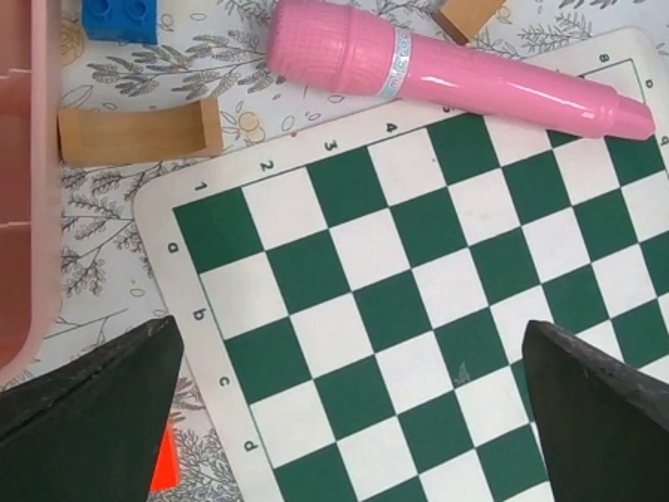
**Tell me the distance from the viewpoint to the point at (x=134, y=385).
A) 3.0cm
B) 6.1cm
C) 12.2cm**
C)

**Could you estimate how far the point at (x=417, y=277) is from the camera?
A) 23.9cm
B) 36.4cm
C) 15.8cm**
B)

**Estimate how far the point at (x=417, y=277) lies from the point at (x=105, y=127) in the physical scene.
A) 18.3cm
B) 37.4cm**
A)

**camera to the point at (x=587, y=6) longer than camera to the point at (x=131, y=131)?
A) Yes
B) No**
A)

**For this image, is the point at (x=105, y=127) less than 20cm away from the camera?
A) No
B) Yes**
A)

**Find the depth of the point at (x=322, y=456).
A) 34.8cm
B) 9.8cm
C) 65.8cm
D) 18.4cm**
A)

